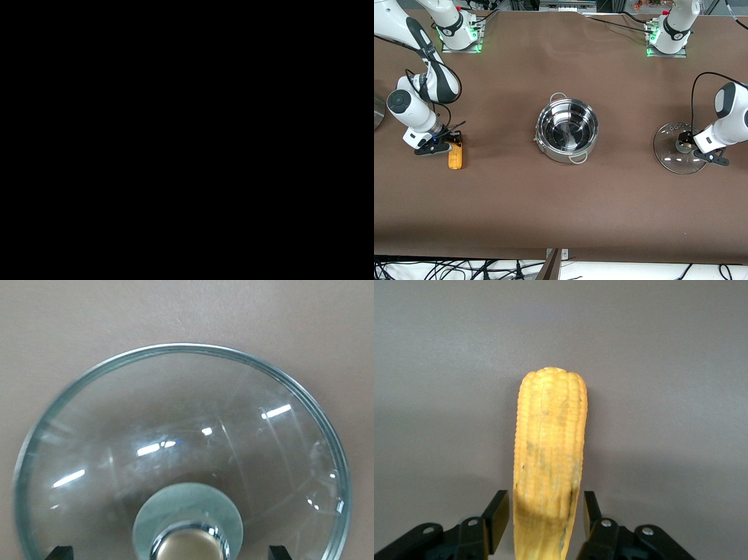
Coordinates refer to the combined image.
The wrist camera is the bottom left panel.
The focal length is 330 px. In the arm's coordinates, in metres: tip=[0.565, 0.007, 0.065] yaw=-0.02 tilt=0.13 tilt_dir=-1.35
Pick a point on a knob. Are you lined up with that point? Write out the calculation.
Knob: at (190, 558)
Where the gripper would land: (172, 540)
Gap right in the picture: about 0.009 m
Gap up in the picture: about -0.011 m
Picture right, in the arm's axes = (cos(yaw), sin(yaw)) = (cos(-0.02), sin(-0.02)) = (1.000, -0.020)
Picture up, in the arm's axes = (-sin(yaw), cos(yaw)) = (0.020, 1.000)
Move = gap right * picture right + gap up * picture up = 0.009 * (1.000, -0.020) + (-0.011) * (0.020, 1.000) = (0.009, -0.011) m
Goal = tip + move = (0.565, 0.007) + (0.009, -0.011) = (0.574, -0.004) m
Length of the move = sqrt(0.009^2 + (-0.011)^2) = 0.014 m
Lined up (within 0.02 m)? 0.014 < 0.02, so yes
